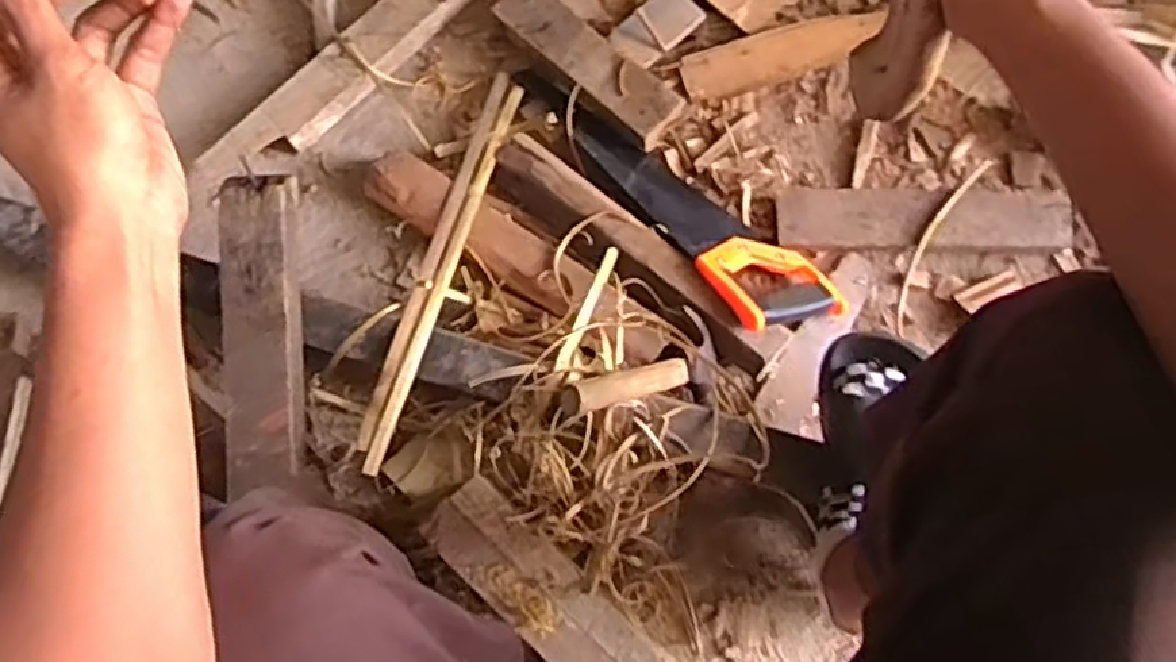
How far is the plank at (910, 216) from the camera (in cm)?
95.9
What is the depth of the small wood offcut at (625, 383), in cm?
81.4
